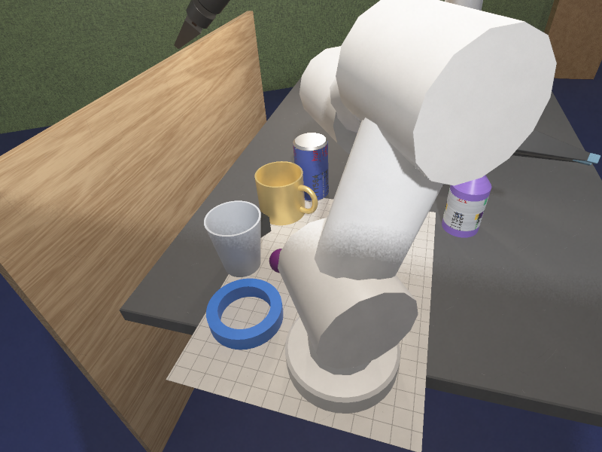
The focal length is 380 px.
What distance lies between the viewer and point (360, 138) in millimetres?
312

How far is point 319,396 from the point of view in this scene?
432 millimetres

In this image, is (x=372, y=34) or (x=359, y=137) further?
(x=359, y=137)

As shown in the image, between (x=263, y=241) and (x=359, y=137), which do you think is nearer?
(x=359, y=137)

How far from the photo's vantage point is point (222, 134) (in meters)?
1.20

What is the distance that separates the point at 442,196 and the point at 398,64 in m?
0.55

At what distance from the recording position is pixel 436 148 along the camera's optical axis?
25.6 centimetres

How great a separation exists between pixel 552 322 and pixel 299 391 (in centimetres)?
36.0

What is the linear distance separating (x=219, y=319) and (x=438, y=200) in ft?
1.56

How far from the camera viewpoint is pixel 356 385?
0.44m

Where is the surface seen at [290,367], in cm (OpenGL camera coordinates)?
(-1.2, -17.0, -46.0)

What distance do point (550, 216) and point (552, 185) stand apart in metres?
0.11

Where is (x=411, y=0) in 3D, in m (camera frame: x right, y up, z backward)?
(0.084, 0.170, -0.288)

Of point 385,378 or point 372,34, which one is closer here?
point 372,34

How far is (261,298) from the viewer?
1.919ft

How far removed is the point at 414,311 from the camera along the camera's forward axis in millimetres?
374

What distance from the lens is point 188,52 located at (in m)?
0.97
